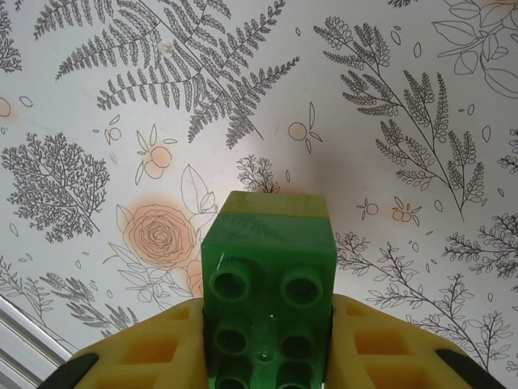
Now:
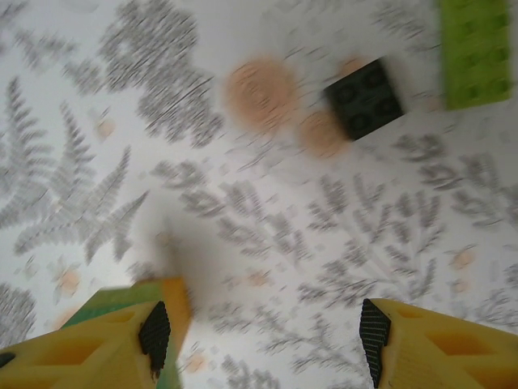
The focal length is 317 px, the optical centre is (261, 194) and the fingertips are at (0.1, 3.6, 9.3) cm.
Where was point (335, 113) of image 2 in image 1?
out of view
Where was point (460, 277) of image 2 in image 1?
out of view
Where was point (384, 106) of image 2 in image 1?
out of view
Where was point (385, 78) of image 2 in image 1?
out of view
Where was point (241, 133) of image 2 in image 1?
out of view
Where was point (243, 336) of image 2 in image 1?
[356, 278]
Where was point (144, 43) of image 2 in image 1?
out of view
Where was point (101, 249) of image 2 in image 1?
[211, 125]
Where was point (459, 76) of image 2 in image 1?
out of view
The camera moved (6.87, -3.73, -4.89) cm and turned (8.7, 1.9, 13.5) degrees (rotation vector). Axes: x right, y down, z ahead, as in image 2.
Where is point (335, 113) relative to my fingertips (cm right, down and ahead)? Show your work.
Match in image 1: out of view, so can't triangulate
Depth by eye ≈ 17.9 cm
Right of the camera = (x - centre x) · depth / focal length = (335 - 261) · 17.9 / 317 = 4.2 cm
Down from the camera = (y - centre y) · depth / focal length = (113 - 194) · 17.9 / 317 = -4.6 cm
Offset = (right, down, depth) - fingertips = (4.2, -4.6, 17.9) - (0.1, 3.6, 9.3) = (4.1, -8.2, 8.6) cm
Between the fingers? no
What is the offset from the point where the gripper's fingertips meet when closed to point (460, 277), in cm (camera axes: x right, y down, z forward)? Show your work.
Match in image 1: out of view, so can't triangulate
Depth by eye ≈ 20.2 cm
Right of the camera ≈ 12.9 cm
Down from the camera ≈ 5.4 cm
Offset = (right, down, depth) - fingertips = (12.9, 5.4, 20.2) - (0.1, 3.6, 9.3) = (12.8, 1.8, 10.9) cm
Between the fingers? no
